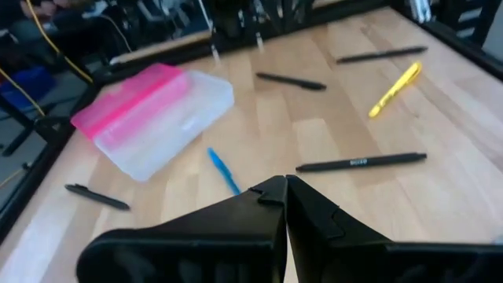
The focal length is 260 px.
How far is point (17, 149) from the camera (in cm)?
212.5
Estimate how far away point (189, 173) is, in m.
0.358
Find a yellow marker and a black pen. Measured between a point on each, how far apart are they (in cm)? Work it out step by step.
Yellow marker: at (411, 73), depth ~ 37.6 cm
Black pen: at (405, 157), depth ~ 28.6 cm
Offset in the image plane ~ 13.6 cm
Depth offset = 37.6 - 28.6 = 9.0 cm
Total distance = sqrt(offset in the image plane**2 + depth offset**2) = sqrt(13.6**2 + 9.0**2) = 16.3 cm
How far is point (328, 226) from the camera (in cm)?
6.3
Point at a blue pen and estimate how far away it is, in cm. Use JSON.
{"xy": [221, 166], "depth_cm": 34.6}
